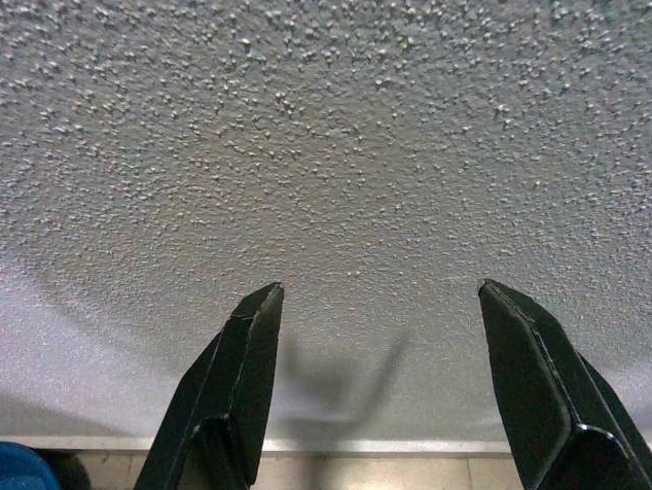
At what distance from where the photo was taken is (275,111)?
0.111m

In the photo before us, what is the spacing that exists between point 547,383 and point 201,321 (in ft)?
0.612

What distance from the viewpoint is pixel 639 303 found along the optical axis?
201 millimetres

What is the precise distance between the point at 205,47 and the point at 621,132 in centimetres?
11.5

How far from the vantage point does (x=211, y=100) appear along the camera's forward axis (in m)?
0.108

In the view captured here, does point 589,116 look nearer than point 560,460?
No

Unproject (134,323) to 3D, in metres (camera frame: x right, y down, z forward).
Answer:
(-0.105, 0.043, 0.230)

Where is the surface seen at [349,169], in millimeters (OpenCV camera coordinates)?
(7, -23, 128)

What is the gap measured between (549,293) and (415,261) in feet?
0.240

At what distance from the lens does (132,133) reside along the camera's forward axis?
117mm

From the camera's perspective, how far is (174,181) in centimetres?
13.3

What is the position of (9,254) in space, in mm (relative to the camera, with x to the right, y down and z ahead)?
(-130, 4, 172)

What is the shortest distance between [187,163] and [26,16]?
0.161 feet

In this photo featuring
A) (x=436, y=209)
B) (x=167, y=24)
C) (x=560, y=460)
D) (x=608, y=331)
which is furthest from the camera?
(x=608, y=331)

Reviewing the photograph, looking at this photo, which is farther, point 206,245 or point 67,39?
point 206,245

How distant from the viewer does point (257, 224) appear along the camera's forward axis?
15.2cm

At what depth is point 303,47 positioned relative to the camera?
9.9 centimetres

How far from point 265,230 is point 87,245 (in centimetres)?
7.3

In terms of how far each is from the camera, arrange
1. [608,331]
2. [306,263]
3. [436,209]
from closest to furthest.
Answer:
[436,209] < [306,263] < [608,331]

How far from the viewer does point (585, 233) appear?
0.155 m

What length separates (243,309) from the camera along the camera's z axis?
0.313 ft

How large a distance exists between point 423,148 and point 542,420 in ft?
0.246

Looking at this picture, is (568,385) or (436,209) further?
(436,209)
